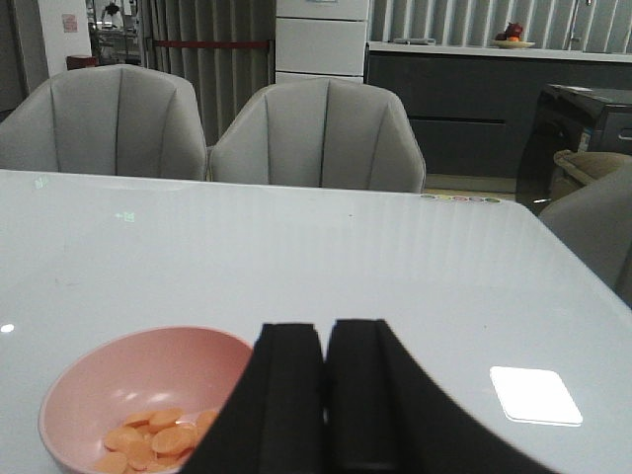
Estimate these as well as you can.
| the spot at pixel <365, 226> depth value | 73.7 cm |
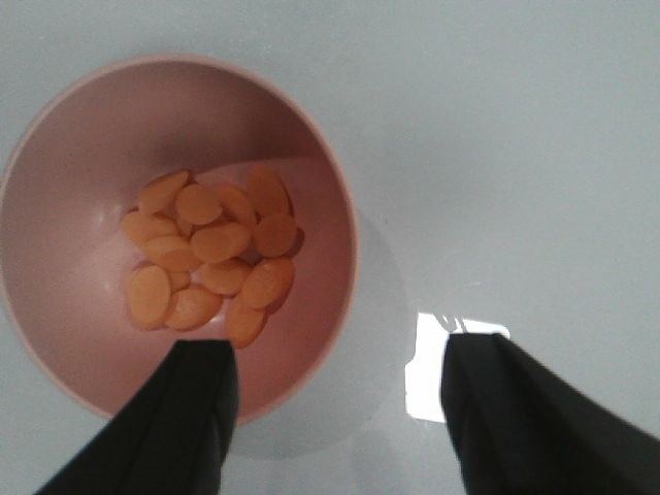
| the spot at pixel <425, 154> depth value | 23.3 cm |
